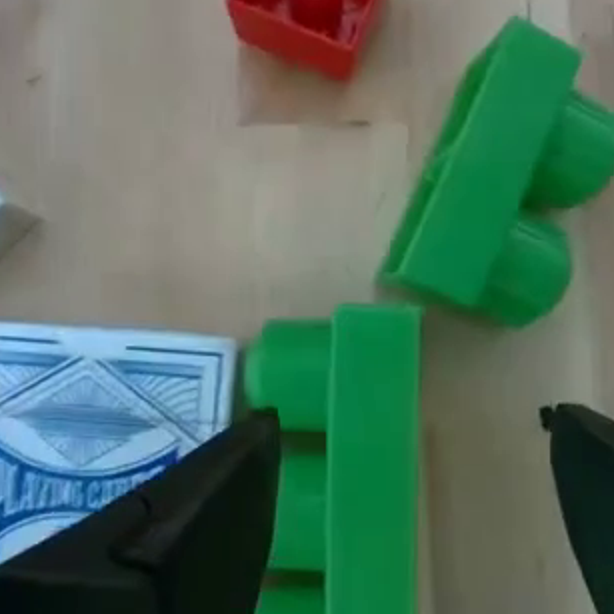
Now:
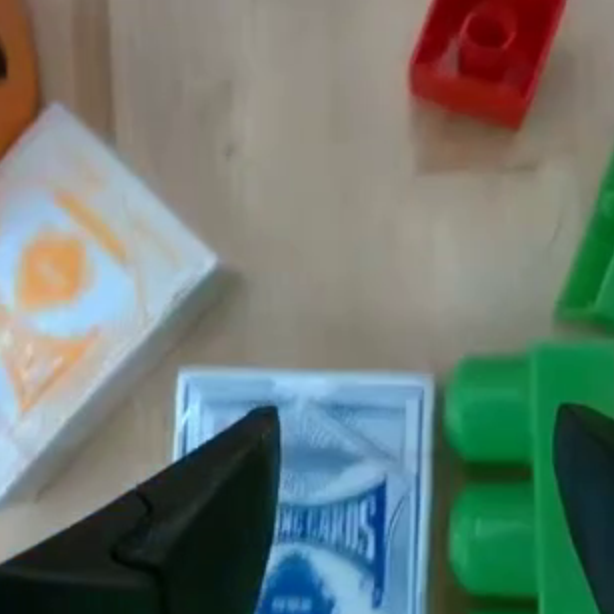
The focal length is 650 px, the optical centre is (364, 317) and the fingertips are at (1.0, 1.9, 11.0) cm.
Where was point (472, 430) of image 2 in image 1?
[270, 397]
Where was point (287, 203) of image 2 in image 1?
[94, 142]
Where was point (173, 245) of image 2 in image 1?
out of view
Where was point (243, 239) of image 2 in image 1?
[42, 177]
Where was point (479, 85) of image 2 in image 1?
[303, 30]
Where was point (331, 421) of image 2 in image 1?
[118, 383]
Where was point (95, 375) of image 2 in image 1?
out of view
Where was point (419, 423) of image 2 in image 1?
[216, 388]
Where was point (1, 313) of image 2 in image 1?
out of view
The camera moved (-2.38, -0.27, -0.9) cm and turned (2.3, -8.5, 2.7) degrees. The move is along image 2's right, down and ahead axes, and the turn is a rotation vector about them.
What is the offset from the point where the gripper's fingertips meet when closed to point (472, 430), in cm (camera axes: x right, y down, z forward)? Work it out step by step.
Same point in image 1: (270, 397)
Lens distortion: small
With the camera's turn undone = (270, 397) rotated by (-2.3, 8.5, -2.7) degrees = (371, 425)
Shift in x = 371 - 472 = -101 px
Pixels from centre = 371 - 364 = 7 px
Depth = (focal length * move right - pixels from centre * move ahead) / shift = (650 * (-2.38) - 7 * (-0.9)) / (-101) = (-1547 - (-6.3)) / (-101) = -1540.7 / (-101) = 15.3 cm
Right of the camera = (x - centre x) * depth / focal length = (472 - 364) * 15.3 / 650 = 2.5 cm
Down from the camera = (y - centre y) * depth / focal length = (430 - 317) * 15.3 / 650 = 2.7 cm
Offset = (right, down, depth) - fingertips = (2.5, 2.7, 15.3) - (1.0, 1.9, 11.0) = (1.5, 0.8, 4.3) cm
Would the fingertips close on that exact spot? no
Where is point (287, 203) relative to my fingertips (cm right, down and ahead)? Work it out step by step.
Same point in image 1: (94, 142)
Lens distortion: small
With the camera's turn undone = (94, 142) rotated by (-2.3, 8.5, -2.7) degrees = (196, 187)
Shift in x = 196 - 287 = -91 px
Pixels from centre = 196 - 364 = -168 px
Depth = (focal length * move right - pixels from centre * move ahead) / shift = (650 * (-2.38) - (-168) * (-0.9)) / (-91) = (-1547 - 151.2) / (-91) = -1698.2 / (-91) = 18.7 cm
Right of the camera = (x - centre x) * depth / focal length = (287 - 364) * 18.7 / 650 = -2.2 cm
Down from the camera = (y - centre y) * depth / focal length = (203 - 317) * 18.7 / 650 = -3.3 cm
Offset = (right, down, depth) - fingertips = (-2.2, -3.3, 18.7) - (1.0, 1.9, 11.0) = (-3.2, -5.2, 7.7) cm
Would the fingertips close on that exact spot? no
